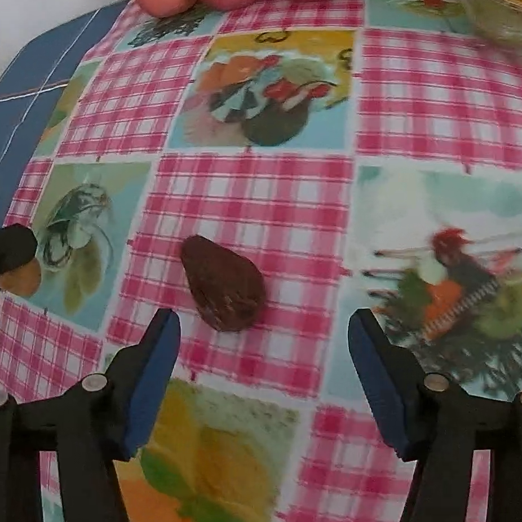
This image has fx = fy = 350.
Tell me if the dark reddish-brown avocado located at column 224, row 285 is wider than 6 cm. Answer yes or no. no
Report the point-to-point distance between the bench located at column 257, row 200 and the dark reddish-brown avocado located at column 224, row 285. 5.9 cm
How do the bench located at column 257, row 200 and the dark reddish-brown avocado located at column 224, row 285 compare, which is closer to the camera? the dark reddish-brown avocado
